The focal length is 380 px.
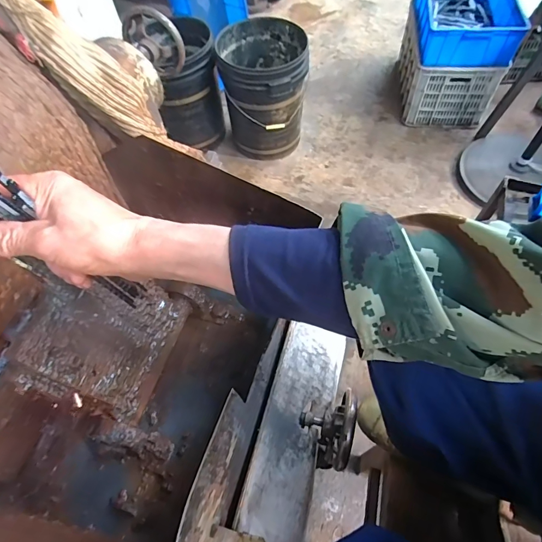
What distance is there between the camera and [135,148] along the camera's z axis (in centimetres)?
47.5

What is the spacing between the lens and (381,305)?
0.814 ft

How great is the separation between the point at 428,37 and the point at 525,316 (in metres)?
1.636

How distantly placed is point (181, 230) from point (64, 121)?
0.290 m

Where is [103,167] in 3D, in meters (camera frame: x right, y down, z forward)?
(-0.225, -0.138, 0.518)

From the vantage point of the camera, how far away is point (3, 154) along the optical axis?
380 millimetres

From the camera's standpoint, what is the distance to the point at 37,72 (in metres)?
0.429

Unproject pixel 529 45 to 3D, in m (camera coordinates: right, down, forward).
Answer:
(1.211, -1.049, 1.830)

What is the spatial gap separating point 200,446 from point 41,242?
320mm

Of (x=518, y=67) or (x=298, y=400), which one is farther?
(x=518, y=67)

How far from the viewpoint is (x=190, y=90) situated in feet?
5.275

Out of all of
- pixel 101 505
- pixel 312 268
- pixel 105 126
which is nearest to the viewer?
pixel 312 268

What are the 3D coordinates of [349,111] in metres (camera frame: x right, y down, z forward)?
(0.404, -0.813, 1.991)

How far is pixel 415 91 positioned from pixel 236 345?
164.5 cm

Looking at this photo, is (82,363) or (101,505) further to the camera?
(101,505)

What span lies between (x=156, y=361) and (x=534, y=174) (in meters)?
1.704

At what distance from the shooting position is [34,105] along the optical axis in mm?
420

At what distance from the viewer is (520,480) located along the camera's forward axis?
30.9cm

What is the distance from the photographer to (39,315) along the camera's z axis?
36.1 cm

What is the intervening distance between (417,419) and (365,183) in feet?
4.942

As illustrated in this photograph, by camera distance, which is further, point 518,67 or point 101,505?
point 518,67

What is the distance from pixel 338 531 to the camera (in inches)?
40.28

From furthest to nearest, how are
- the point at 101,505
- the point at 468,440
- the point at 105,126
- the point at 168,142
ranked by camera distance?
the point at 168,142
the point at 105,126
the point at 101,505
the point at 468,440
